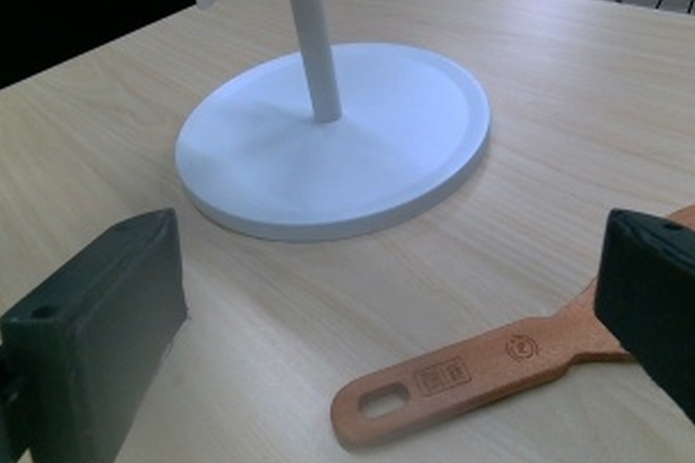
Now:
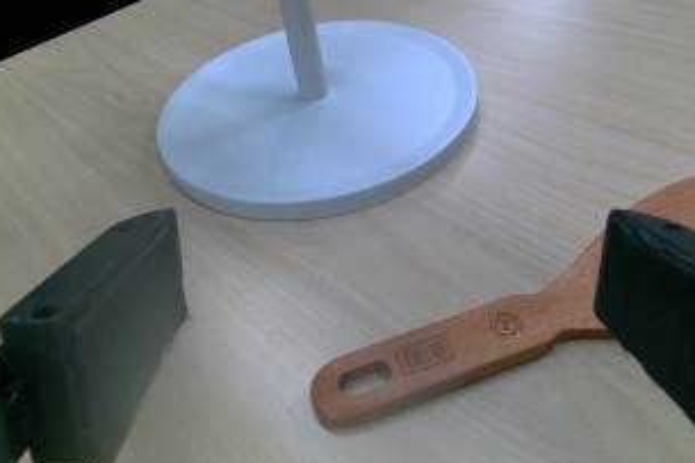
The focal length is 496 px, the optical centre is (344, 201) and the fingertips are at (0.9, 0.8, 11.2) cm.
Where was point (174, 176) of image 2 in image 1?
[193, 197]
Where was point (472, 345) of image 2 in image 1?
[489, 367]
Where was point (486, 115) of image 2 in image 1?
[498, 137]
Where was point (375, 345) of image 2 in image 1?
[394, 366]
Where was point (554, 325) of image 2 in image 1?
[569, 347]
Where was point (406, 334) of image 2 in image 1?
[423, 356]
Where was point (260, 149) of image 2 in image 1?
[279, 170]
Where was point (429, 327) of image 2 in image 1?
[445, 349]
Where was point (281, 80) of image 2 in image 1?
[296, 101]
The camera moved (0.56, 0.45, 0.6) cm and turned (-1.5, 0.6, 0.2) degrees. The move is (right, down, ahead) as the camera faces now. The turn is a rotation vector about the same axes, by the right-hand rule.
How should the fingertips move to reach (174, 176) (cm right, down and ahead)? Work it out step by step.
Same point in image 1: (193, 197)
Lens distortion: small
With the camera's turn undone = (193, 197) rotated by (1.5, -0.6, -0.2) degrees = (187, 185)
Parallax in x = 187 − 174 = 13 px
Pixels from centre = 187 − 344 = -157 px
Depth = (focal length × move right − pixels from centre × move ahead) / parallax = (496 × 0.56 − (-157) × 0.6) / 13 = (277.76 − (-94.2)) / 13 = 371.96 / 13 = 28.6 cm
Right of the camera = (x − centre x) × depth / focal length = (174 − 344) × 28.6 / 496 = -9.8 cm
Down from the camera = (y − centre y) × depth / focal length = (176 − 201) × 28.6 / 496 = -1.4 cm
Offset = (right, down, depth) − fingertips = (-9.8, -1.4, 28.6) − (0.9, 0.8, 11.2) = (-10.7, -2.2, 17.4) cm
Between the fingers? no
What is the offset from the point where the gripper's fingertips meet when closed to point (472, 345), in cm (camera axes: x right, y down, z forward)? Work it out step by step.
Same point in image 1: (489, 367)
Lens distortion: small
With the camera's turn undone = (489, 367) rotated by (1.5, -0.6, -0.2) degrees = (483, 352)
Parallax in x = 483 − 472 = 11 px
Pixels from centre = 483 − 344 = 139 px
Depth = (focal length × move right − pixels from centre × move ahead) / parallax = (496 × 0.56 − 139 × 0.6) / 11 = (277.76 − 83.4) / 11 = 194.36 / 11 = 17.7 cm
Right of the camera = (x − centre x) × depth / focal length = (472 − 344) × 17.7 / 496 = 4.6 cm
Down from the camera = (y − centre y) × depth / focal length = (345 − 201) × 17.7 / 496 = 5.1 cm
Offset = (right, down, depth) − fingertips = (4.6, 5.1, 17.7) − (0.9, 0.8, 11.2) = (3.7, 4.3, 6.5) cm
Between the fingers? no
